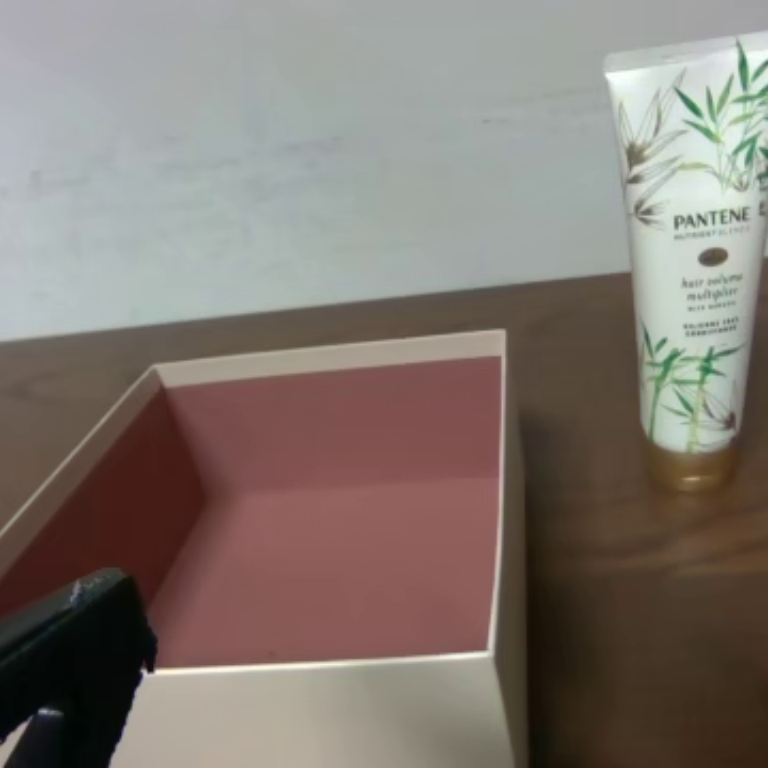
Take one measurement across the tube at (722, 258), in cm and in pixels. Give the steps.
True span ≈ 17.5 cm
Edge pixels: (700, 42), (740, 424)
Apparent span = √((740 − 700)² + (424 − 42)²) = 384 px
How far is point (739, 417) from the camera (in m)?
0.341
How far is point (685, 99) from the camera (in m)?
0.269
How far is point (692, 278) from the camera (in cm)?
29.9
